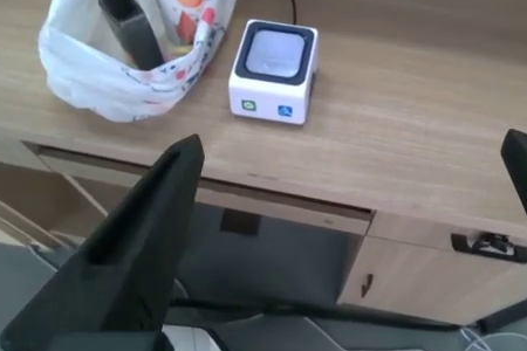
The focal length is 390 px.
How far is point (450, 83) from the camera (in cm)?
55.0
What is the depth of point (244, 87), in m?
0.452
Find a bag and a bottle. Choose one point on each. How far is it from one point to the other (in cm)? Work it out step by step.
Bag: pixel (130, 95), depth ≈ 43.6 cm
Bottle: pixel (128, 23), depth ≈ 43.5 cm
Offset across the image ≈ 8.2 cm
Depth offset = 43.6 - 43.5 = 0.1 cm
Total distance = √(offset across the image² + depth offset²) = √(8.2² + 0.1²) = 8.2 cm
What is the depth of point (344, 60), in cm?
56.0
